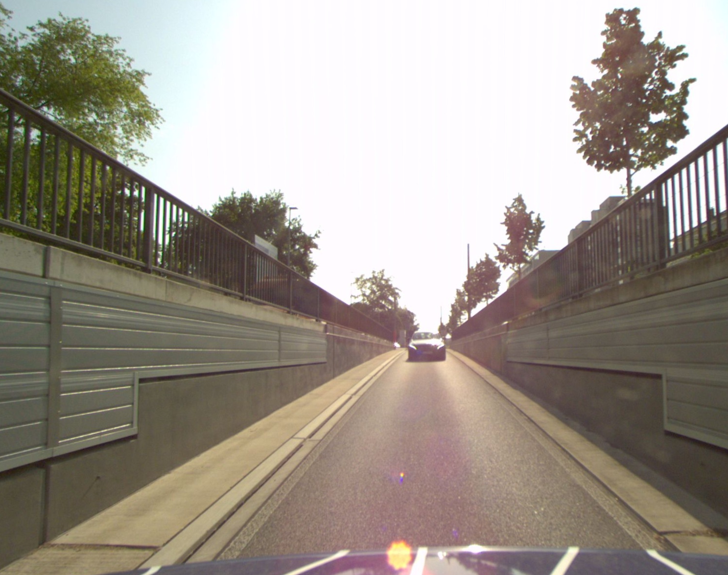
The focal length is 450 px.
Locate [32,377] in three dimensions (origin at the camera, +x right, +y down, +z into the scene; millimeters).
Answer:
(-2213, 630, 3330)

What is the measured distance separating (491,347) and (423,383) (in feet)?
10.8

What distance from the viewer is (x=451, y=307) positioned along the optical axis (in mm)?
46491

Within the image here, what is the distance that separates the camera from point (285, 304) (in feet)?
31.3

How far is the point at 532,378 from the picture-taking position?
27.9ft

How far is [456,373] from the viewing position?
1533 cm

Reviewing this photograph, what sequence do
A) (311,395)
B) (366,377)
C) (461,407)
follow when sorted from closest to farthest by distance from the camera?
(461,407) → (311,395) → (366,377)

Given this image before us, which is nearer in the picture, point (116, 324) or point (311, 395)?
point (116, 324)

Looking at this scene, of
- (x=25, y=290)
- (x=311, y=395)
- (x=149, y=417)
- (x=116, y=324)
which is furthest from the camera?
(x=311, y=395)

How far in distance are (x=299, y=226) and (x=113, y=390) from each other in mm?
43384

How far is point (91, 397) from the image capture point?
12.6 ft

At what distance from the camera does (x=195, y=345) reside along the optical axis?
5423 mm

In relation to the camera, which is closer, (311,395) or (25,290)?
(25,290)

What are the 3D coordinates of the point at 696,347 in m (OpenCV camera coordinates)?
(2.65, 0.46, 3.18)

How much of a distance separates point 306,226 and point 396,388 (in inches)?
1440

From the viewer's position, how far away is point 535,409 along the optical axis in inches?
314

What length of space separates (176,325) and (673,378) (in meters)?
4.95

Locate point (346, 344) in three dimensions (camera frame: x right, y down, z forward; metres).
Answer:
(-0.47, 1.95, 15.01)

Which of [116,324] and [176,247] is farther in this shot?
[176,247]

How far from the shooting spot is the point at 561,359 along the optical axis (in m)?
6.63

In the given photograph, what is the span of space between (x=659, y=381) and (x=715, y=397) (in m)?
0.80

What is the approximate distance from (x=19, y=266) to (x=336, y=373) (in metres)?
10.2

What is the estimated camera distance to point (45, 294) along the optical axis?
358 centimetres
